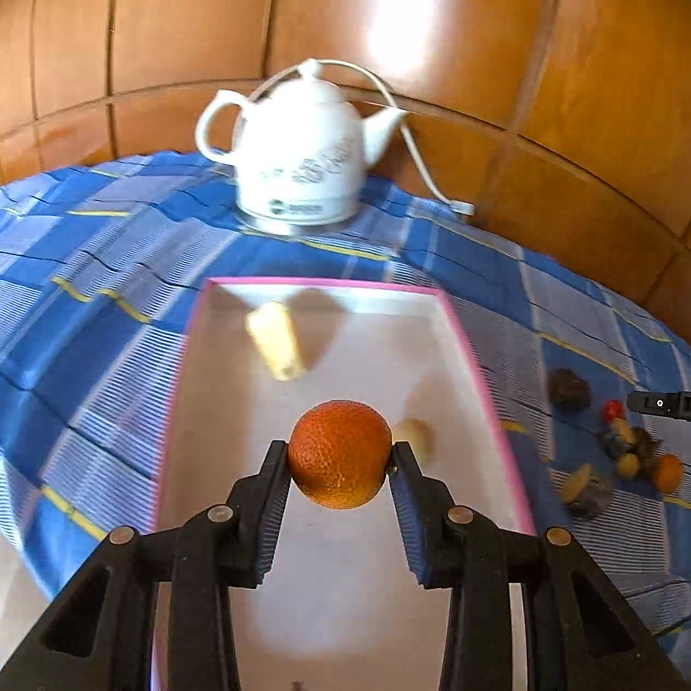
After a quarter turn clockwise of the image, which of the white kettle or the orange near <339, 443> lies closer to the left edge? -> the orange
If y increases upward from the bottom of the image, is the y of the orange near <339, 443> minus the y of the white kettle negative or positive? -> negative
Suppose a depth sensor read the orange near <339, 443> as exactly as far away as the white kettle, and the reading for the white kettle was accurate. Was the reading for the orange near <339, 443> too high or too low? -> too high
